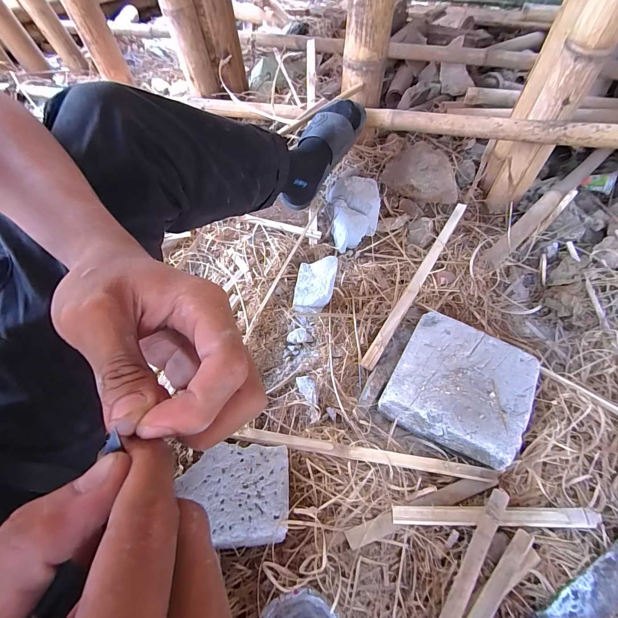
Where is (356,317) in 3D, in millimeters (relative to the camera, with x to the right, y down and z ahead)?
(97, 17, 654)

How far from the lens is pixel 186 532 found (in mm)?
112

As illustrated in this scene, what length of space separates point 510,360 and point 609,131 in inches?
20.42

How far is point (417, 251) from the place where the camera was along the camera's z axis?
2.535ft

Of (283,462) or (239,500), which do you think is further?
(283,462)

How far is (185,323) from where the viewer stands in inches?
5.99

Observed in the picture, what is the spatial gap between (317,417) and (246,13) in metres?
1.885

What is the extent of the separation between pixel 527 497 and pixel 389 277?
444 millimetres

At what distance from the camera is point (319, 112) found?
746mm

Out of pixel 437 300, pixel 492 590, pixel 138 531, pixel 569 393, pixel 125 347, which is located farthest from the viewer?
pixel 437 300

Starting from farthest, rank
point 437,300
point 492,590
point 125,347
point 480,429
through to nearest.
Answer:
point 437,300 → point 480,429 → point 492,590 → point 125,347

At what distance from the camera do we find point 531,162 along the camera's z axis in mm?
762

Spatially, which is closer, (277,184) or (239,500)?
(239,500)

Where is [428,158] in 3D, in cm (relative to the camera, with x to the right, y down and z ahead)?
(30.2, -38.0, 81.3)

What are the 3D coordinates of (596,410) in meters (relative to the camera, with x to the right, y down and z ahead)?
(0.472, 0.166, 0.526)

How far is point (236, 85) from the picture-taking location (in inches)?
39.13

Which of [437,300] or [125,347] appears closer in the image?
[125,347]

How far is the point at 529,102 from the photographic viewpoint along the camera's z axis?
2.435 feet

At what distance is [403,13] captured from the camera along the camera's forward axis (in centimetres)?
132.1

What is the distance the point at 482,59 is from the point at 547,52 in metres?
0.467

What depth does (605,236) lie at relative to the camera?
836 mm

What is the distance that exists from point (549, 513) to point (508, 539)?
0.225ft

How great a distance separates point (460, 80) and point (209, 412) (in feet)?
5.121
